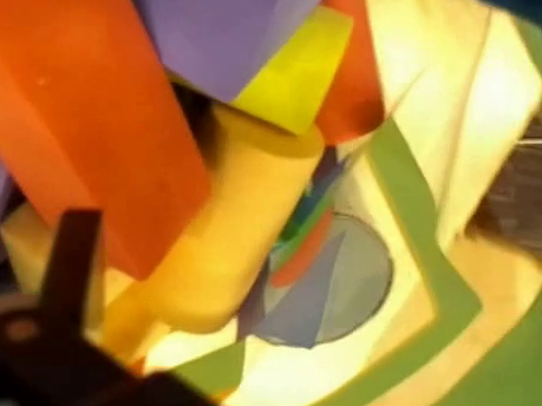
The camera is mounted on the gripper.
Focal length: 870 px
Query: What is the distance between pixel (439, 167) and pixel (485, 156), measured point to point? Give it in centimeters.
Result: 2.5 centimeters.
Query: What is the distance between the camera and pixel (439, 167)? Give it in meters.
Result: 0.453 meters.
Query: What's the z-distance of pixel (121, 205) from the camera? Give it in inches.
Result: 7.8 inches.
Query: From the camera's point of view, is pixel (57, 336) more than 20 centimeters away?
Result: No.
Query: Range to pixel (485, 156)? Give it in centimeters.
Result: 45.8 centimeters.
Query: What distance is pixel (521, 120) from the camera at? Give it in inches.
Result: 17.7 inches.
